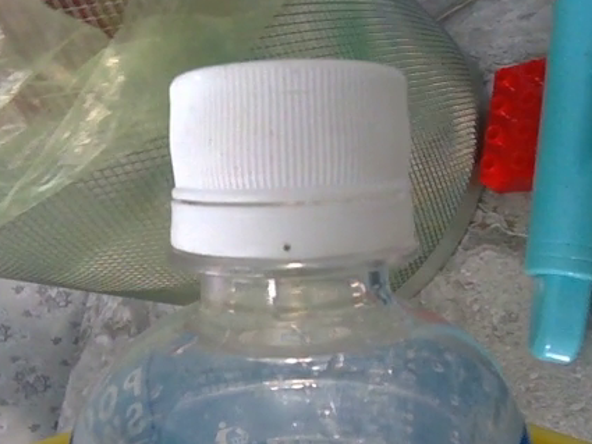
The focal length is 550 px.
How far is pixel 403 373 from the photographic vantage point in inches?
2.72

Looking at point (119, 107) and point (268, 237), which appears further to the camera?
point (119, 107)

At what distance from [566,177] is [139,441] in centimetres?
21.9

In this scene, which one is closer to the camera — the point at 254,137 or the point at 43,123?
the point at 254,137

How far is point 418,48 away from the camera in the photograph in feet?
0.867

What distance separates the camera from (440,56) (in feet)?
0.919

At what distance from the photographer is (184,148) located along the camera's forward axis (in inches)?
2.93

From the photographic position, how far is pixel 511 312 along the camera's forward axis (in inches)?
10.46

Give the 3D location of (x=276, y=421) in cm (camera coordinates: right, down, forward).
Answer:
(-0.2, 2.3, 6.3)

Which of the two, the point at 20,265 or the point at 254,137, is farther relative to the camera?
the point at 20,265

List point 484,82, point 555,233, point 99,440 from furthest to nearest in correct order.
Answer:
1. point 484,82
2. point 555,233
3. point 99,440

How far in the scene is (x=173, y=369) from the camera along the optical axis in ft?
0.233

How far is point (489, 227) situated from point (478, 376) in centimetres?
23.0

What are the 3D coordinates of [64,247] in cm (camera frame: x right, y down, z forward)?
(-8.7, 1.0, 20.4)

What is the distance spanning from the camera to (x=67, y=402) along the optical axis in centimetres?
67.4

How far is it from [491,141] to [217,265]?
0.235 metres

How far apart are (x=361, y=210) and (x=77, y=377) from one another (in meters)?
0.693

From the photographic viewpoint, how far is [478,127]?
29.4 centimetres

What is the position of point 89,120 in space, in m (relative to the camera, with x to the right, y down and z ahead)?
(-0.062, -0.030, 0.163)

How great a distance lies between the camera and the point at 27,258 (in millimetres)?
206

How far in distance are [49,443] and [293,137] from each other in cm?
6.0

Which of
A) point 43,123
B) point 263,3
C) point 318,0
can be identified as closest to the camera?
point 43,123

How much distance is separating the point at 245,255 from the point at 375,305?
20mm
